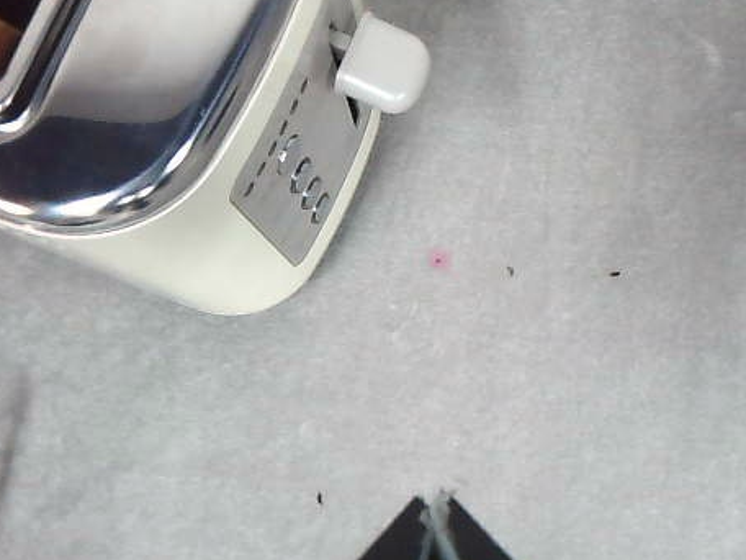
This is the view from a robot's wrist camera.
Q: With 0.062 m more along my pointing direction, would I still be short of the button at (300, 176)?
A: Yes
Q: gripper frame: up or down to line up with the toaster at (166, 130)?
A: Up
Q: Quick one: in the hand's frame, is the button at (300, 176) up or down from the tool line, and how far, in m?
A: 0.042 m up
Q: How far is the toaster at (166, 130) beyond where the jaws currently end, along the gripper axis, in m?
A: 0.081 m
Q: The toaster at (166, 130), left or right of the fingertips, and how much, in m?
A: 0.070 m left
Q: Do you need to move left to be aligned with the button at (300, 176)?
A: Yes
